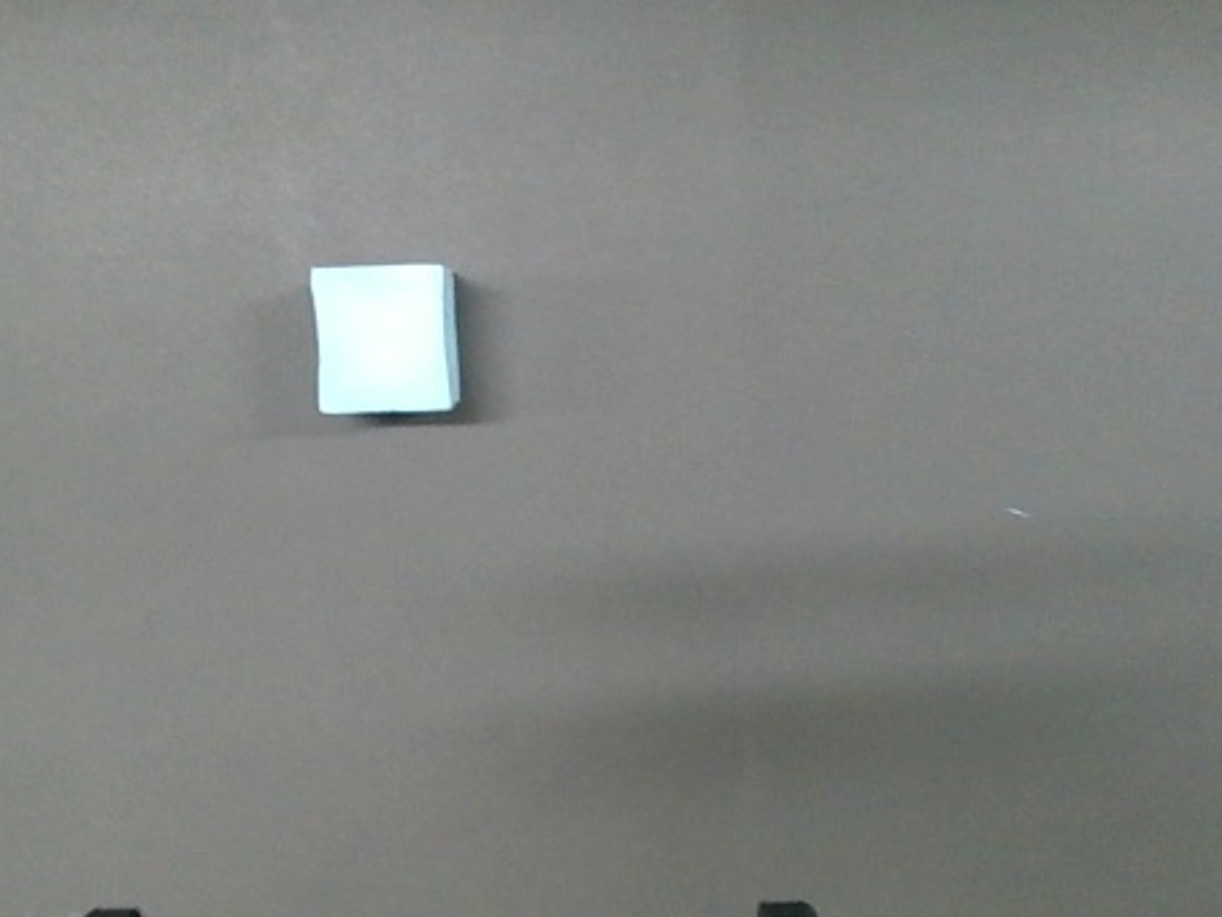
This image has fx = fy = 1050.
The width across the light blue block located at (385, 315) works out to 6.0 centimetres.
